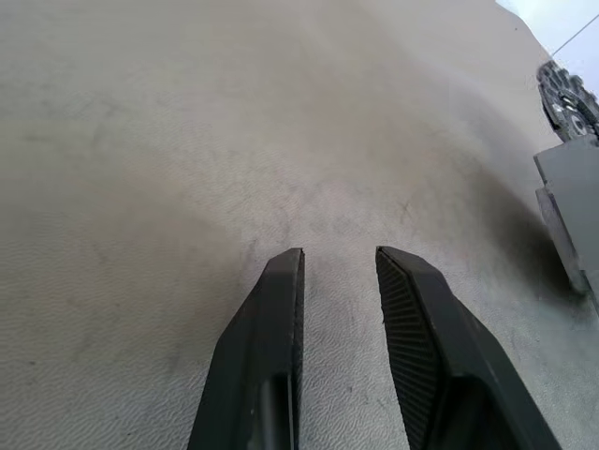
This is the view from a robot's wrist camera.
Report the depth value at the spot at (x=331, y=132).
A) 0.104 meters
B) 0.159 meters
B) 0.159 meters
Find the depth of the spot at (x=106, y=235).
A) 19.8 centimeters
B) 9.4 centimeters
B) 9.4 centimeters
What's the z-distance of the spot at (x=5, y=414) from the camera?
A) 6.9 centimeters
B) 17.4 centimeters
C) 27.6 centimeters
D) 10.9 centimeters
A) 6.9 centimeters
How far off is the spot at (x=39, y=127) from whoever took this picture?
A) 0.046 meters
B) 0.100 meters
B) 0.100 meters
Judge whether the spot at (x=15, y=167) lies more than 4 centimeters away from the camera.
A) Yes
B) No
A) Yes
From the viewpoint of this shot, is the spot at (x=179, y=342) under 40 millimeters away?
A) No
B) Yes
A) No
